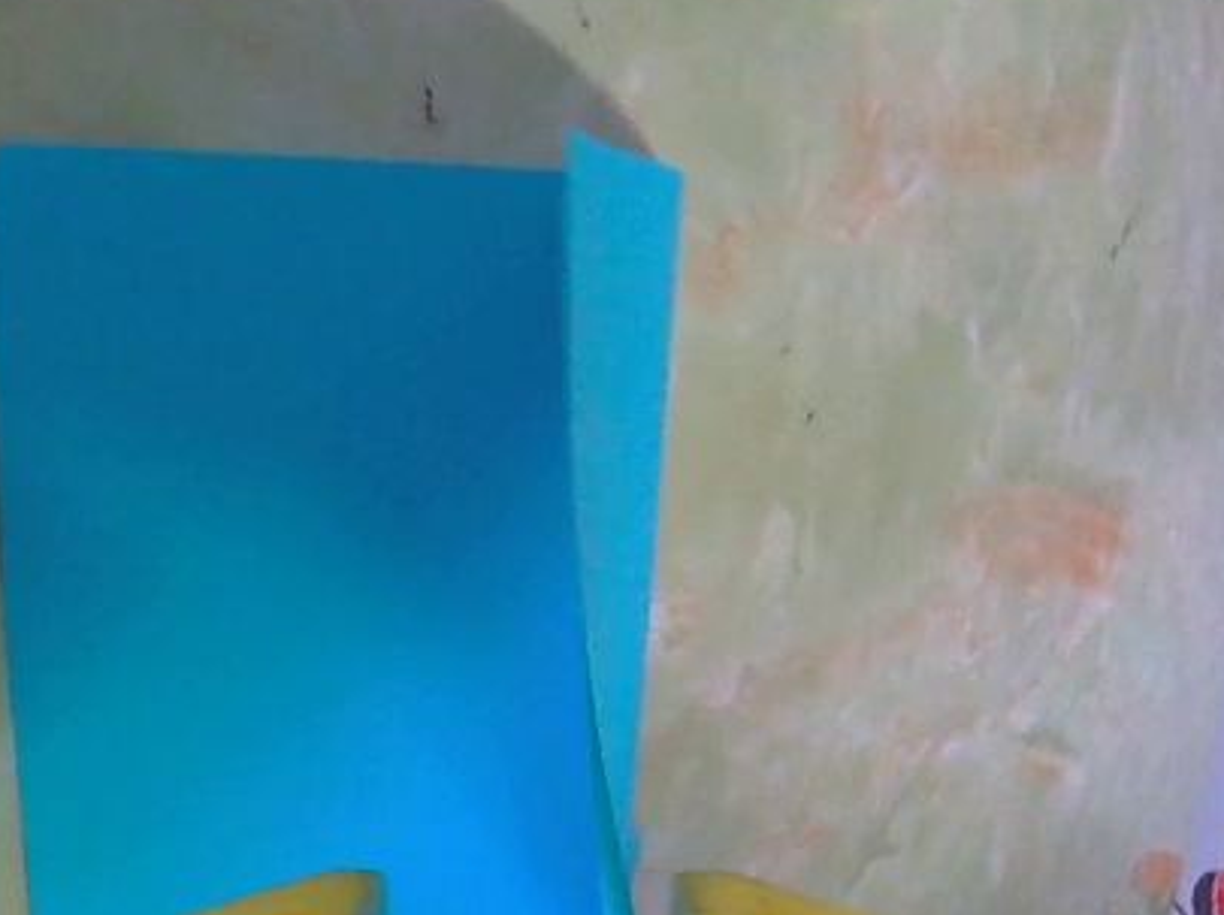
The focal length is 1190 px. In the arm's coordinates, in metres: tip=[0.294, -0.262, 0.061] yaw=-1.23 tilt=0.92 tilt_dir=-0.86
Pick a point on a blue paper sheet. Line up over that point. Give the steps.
Blue paper sheet: at (315, 523)
Spot straight below the gripper: (203, 710)
Offset right in the image ≈ 0.013 m
Offset up in the image ≈ 0.018 m
Image right, in the arm's axes = (cos(yaw), sin(yaw)) = (cos(-1.23), sin(-1.23)) = (0.334, -0.942)
Image up, in the arm's axes = (-sin(yaw), cos(yaw)) = (0.942, 0.334)
Move = offset right * image right + offset up * image up = 0.013 * (0.334, -0.942) + 0.018 * (0.942, 0.334) = (0.021, -0.006) m
Goal = tip + move = (0.294, -0.262) + (0.021, -0.006) = (0.315, -0.268) m
Length of the move = sqrt(0.021^2 + (-0.006)^2) = 0.022 m
Already lined up (within 0.02 m)? 0.022 >= 0.02, so no
